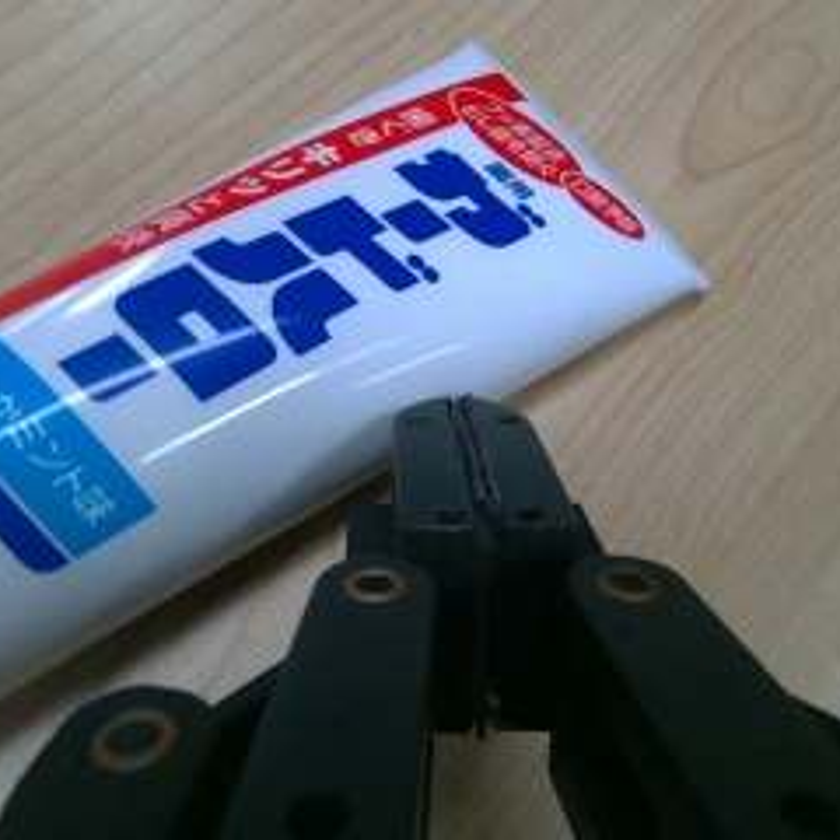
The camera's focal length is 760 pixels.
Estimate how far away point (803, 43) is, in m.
0.154
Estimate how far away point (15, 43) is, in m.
0.144
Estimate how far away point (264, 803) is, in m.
0.048
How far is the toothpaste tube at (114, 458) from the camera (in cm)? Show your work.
Physical size ≈ 4.6 cm
Opposite edges: (19, 287), (186, 587)
Size in pixels = √((186 - 19)² + (587 - 287)²) = 343 px
Distance from the camera = focal length × physical size / size in pixels = 760 × 4.6 / 343 = 10.2 cm
